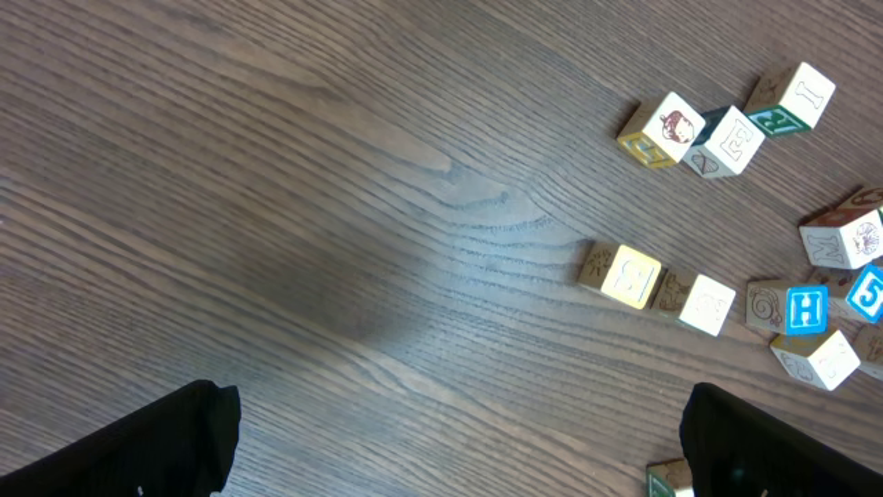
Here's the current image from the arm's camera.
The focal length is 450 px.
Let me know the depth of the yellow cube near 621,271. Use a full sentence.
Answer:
In camera coordinates, the yellow cube near 621,271 has a depth of 26.1 centimetres.
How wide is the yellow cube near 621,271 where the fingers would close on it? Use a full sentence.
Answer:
The estimated width of the yellow cube near 621,271 is 4.1 centimetres.
